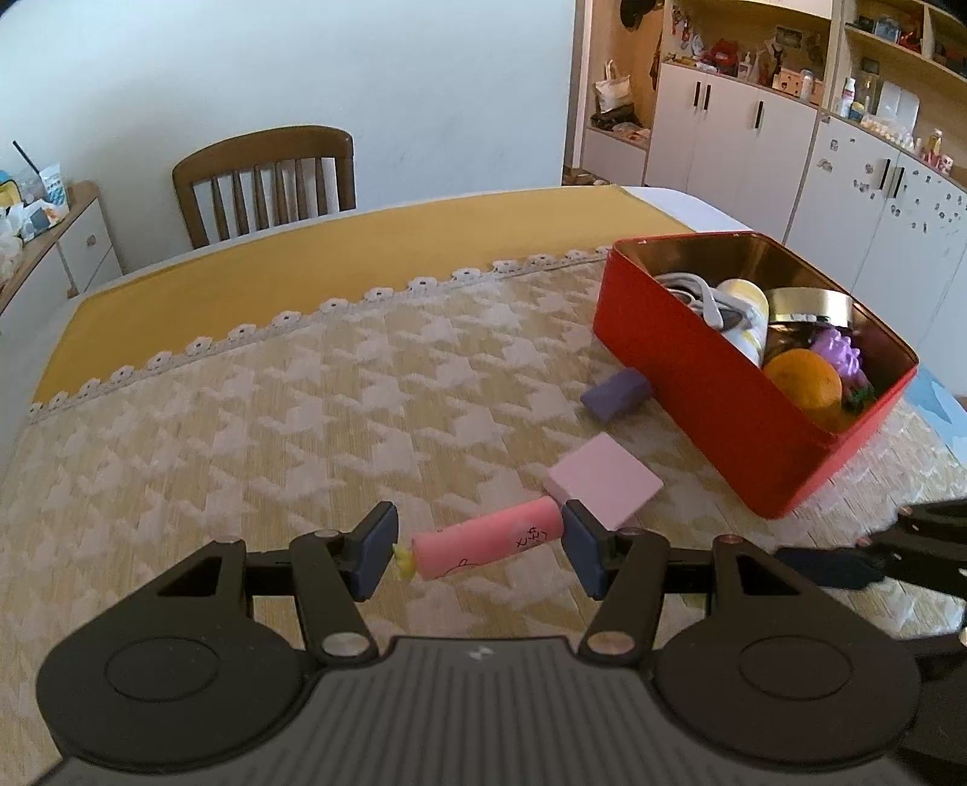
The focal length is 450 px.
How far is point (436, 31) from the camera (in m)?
0.833
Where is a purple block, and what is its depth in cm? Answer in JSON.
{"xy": [619, 394], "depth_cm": 23.8}
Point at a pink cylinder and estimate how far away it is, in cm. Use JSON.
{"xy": [495, 535], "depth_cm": 13.8}
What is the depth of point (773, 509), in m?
0.190
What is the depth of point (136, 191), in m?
0.754
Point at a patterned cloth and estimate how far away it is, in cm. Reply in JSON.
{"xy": [441, 405], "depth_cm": 25.0}
